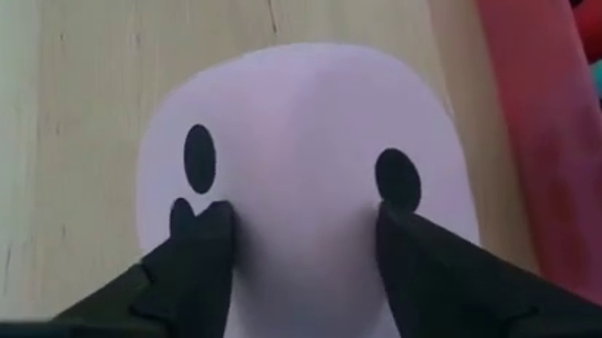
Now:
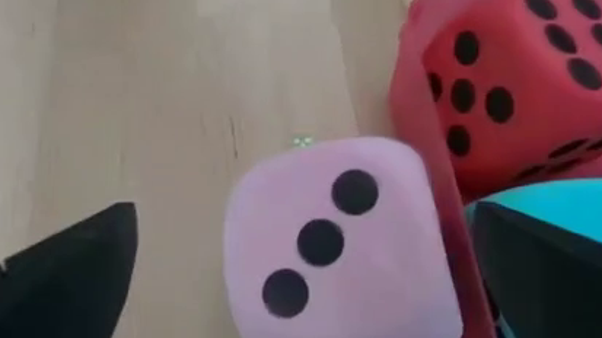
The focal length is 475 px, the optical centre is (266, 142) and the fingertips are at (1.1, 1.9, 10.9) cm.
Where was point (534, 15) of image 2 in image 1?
out of view
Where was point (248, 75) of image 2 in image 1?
out of view
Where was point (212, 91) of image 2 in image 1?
out of view
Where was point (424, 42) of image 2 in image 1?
out of view
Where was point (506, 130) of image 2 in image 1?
out of view
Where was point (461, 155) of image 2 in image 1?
[575, 5]
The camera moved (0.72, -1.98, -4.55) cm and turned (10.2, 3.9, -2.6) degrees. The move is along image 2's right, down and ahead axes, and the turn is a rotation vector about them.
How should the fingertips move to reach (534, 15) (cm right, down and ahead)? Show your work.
Same point in image 1: out of view, so can't triangulate
Depth: about 20.6 cm
Right of the camera = (x - centre x) * depth / focal length = (534 - 266) * 20.6 / 475 = 11.6 cm
Down from the camera = (y - centre y) * depth / focal length = (15 - 142) * 20.6 / 475 = -5.5 cm
From the fingertips = (right, down, depth) - fingertips = (11.6, -5.5, 20.6) - (1.1, 1.9, 10.9) = (10.5, -7.4, 9.7) cm
Is that point where the fingertips would close? no
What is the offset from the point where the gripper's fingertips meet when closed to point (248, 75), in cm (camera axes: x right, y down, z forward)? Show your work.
Same point in image 1: out of view, so can't triangulate
Depth: about 29.9 cm
Right of the camera = (x - centre x) * depth / focal length = (248 - 266) * 29.9 / 475 = -1.1 cm
Down from the camera = (y - centre y) * depth / focal length = (75 - 142) * 29.9 / 475 = -4.2 cm
From the fingertips = (right, down, depth) - fingertips = (-1.1, -4.2, 29.9) - (1.1, 1.9, 10.9) = (-2.2, -6.1, 19.0) cm
Is that point where the fingertips would close? no
